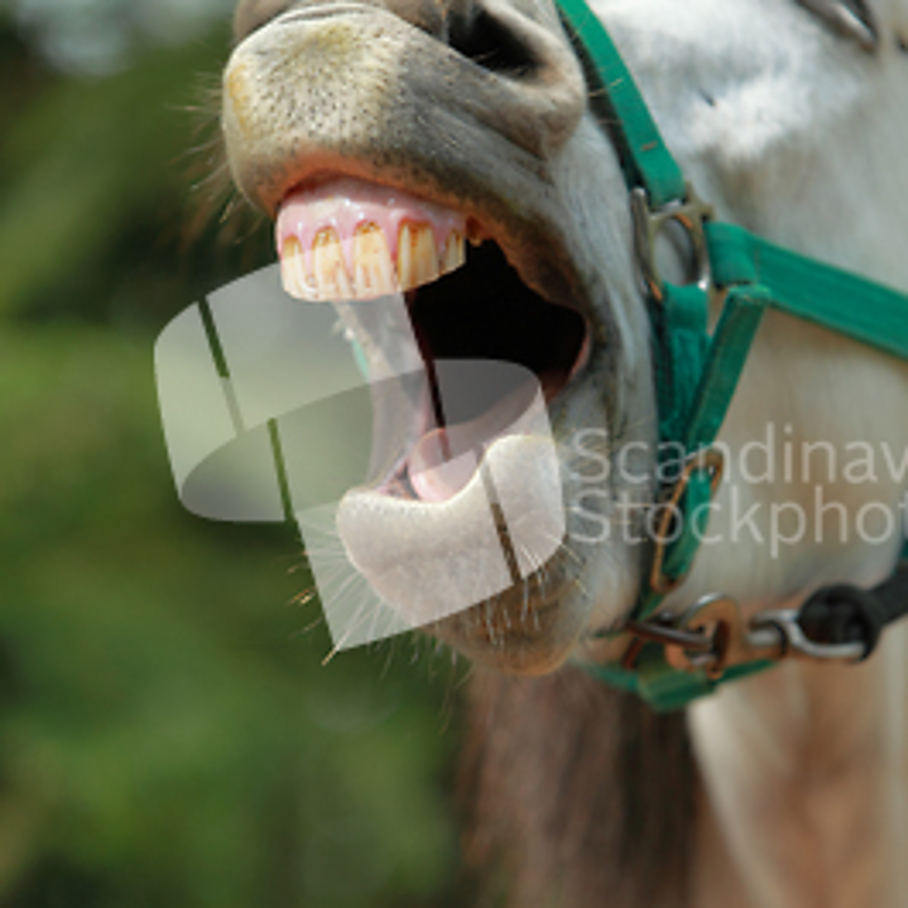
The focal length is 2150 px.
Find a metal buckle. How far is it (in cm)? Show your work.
Pixel: (673, 505)
Edge pixels: (652, 591), (710, 443)
Size in the image = √((710 − 652)² + (591 − 443)²) = 159 px
True size ≈ 6.0 cm
Distance = focal length × true size ÷ size in the image = 2150 × 6.0 ÷ 159 = 81.1 cm
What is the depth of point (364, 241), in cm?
70.8
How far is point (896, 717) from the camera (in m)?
0.965
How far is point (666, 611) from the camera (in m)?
0.832
